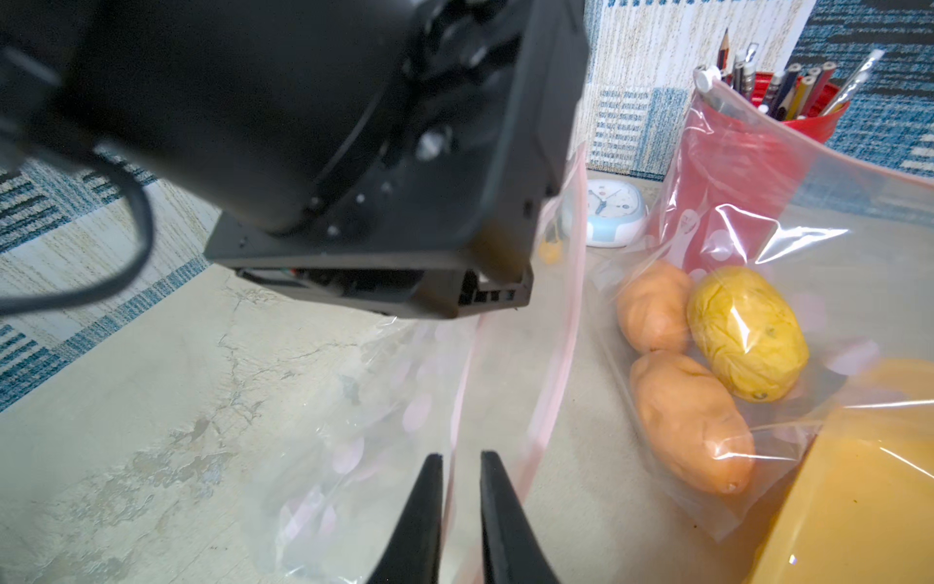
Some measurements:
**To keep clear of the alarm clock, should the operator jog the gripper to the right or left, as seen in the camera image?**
Left

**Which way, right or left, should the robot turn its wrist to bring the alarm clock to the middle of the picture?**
Right

